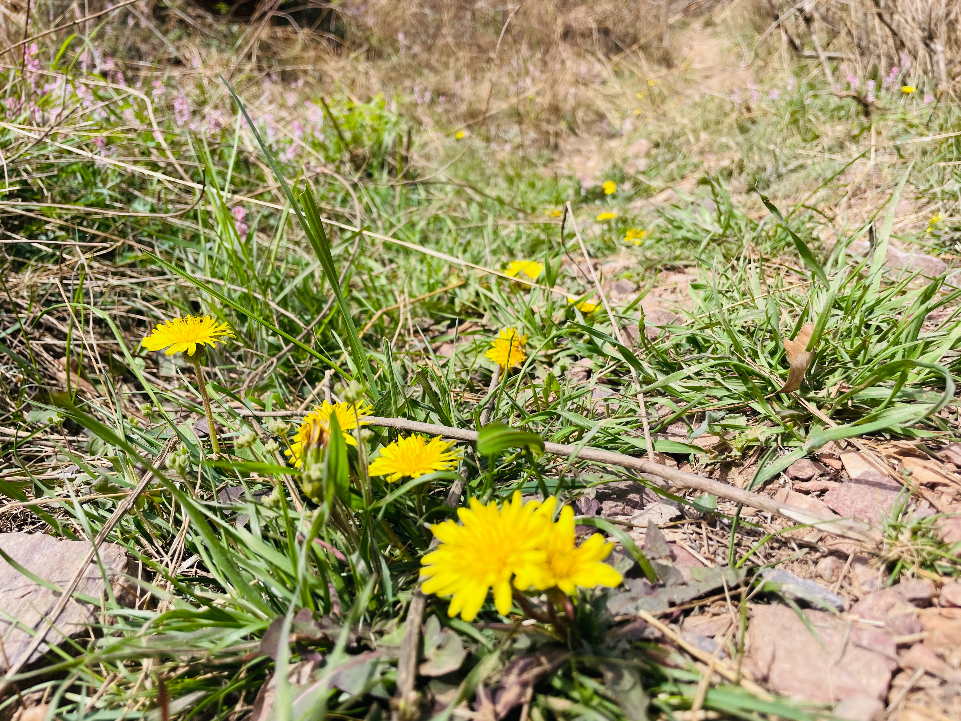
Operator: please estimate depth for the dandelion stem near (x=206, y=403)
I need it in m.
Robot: 0.283
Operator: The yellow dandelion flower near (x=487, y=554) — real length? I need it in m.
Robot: 0.045
